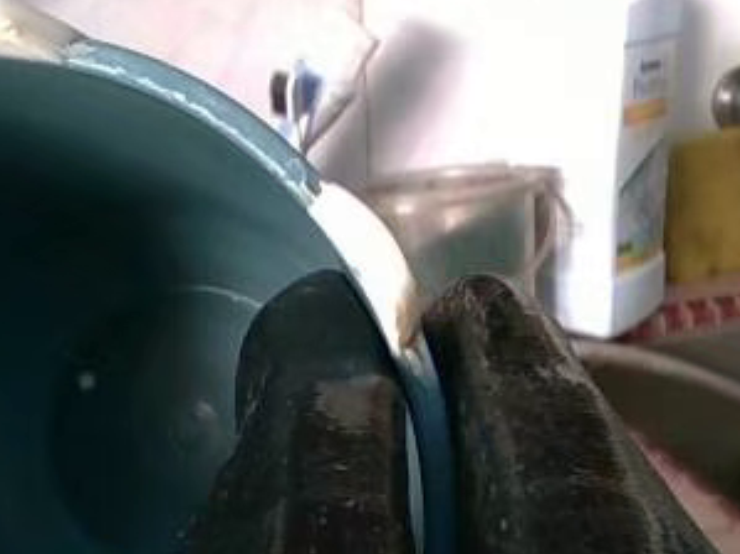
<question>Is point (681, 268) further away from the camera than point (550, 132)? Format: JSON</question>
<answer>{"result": true}</answer>
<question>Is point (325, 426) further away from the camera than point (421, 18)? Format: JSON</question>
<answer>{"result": false}</answer>
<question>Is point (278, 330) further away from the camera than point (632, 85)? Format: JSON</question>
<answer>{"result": false}</answer>
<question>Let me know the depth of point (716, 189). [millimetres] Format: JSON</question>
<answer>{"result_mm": 627}</answer>
